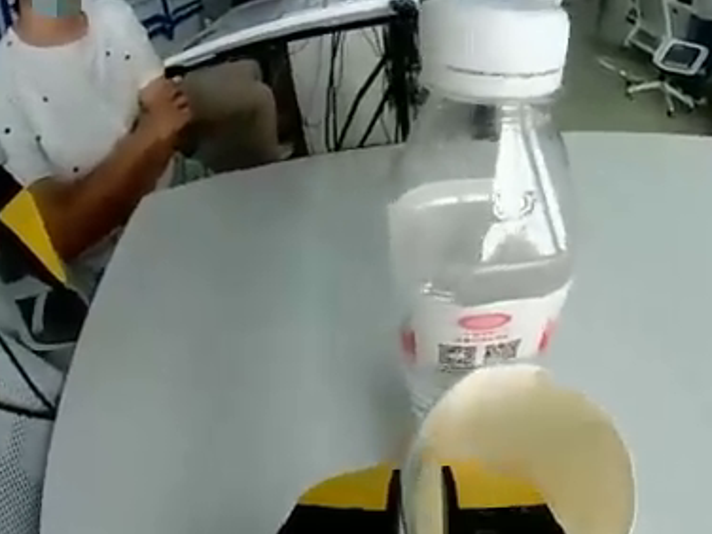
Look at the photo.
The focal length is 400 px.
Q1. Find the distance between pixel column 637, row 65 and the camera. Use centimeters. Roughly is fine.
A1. 252 centimeters.

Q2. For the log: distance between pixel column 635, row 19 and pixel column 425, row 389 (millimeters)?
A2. 3174 millimeters.

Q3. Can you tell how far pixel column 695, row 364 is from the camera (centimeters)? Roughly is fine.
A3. 17 centimeters.

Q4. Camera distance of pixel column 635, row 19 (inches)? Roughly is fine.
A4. 75 inches.

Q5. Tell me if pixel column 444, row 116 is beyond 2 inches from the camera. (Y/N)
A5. Y.

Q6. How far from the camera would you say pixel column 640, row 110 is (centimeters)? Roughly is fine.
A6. 195 centimeters.

